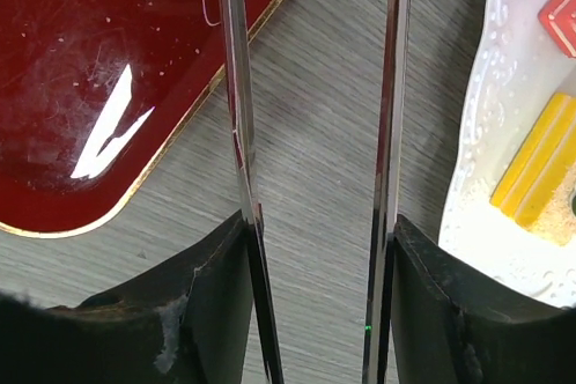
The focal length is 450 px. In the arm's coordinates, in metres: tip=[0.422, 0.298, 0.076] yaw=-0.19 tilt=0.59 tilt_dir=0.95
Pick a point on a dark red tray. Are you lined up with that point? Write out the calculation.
Dark red tray: at (89, 53)
Where the gripper would land: (288, 166)
Gap right in the image ≈ -0.072 m
Gap up in the image ≈ 0.050 m
Image right, in the arm's axes = (cos(yaw), sin(yaw)) = (cos(-0.19), sin(-0.19)) = (0.982, -0.189)
Image up, in the arm's axes = (-sin(yaw), cos(yaw)) = (0.189, 0.982)
Move = gap right · image right + gap up · image up = -0.072 · (0.982, -0.189) + 0.050 · (0.189, 0.982) = (-0.061, 0.063) m
Target = tip + move = (0.422, 0.298) + (-0.061, 0.063) = (0.361, 0.361) m
Distance to move = √((-0.061)² + 0.063²) = 0.088 m
Lined up (within 0.02 m)? 0.088 ≥ 0.02, so no
